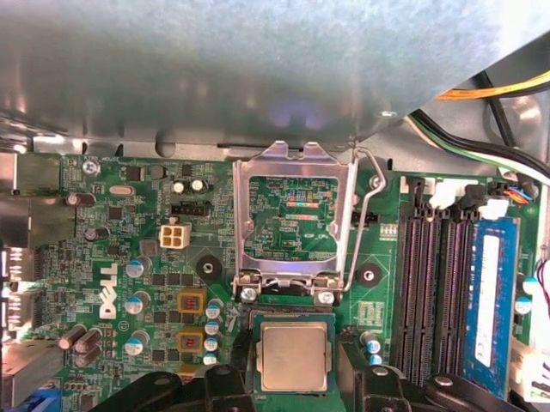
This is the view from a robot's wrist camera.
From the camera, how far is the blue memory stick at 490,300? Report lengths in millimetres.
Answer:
About 138 mm.
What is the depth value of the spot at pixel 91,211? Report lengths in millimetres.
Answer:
About 158 mm.
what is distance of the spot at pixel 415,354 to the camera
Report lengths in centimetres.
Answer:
About 15.9 cm.
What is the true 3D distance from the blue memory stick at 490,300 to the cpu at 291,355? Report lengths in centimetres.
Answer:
About 8.7 cm.
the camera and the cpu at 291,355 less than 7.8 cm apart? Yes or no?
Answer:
No.
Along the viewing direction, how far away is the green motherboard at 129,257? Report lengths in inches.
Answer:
About 6.2 in.
